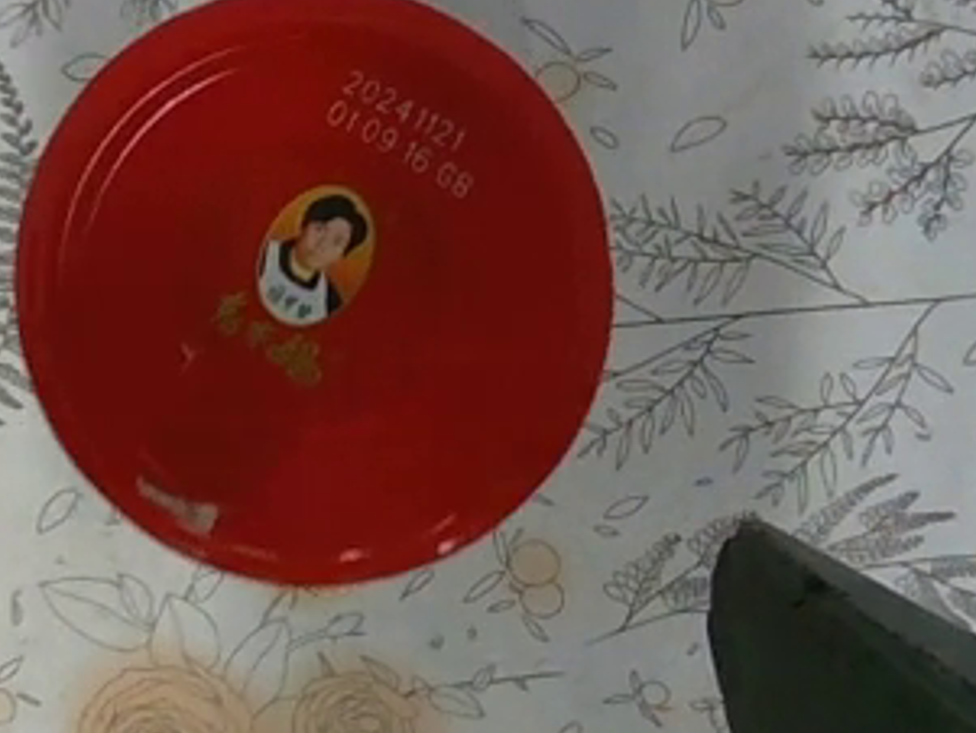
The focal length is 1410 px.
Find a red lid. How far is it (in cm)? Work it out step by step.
Position in the image: (309, 235)
Endpoints: (24, 343), (603, 227)
Span in the image = √((603 - 24)² + (343 - 227)²) = 591 px
Actual span ≈ 6.3 cm
Distance = focal length · actual span / span in the image = 1410 · 6.3 / 591 = 15.0 cm
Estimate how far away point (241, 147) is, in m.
0.149
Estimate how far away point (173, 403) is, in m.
0.152
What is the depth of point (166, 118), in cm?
14.9
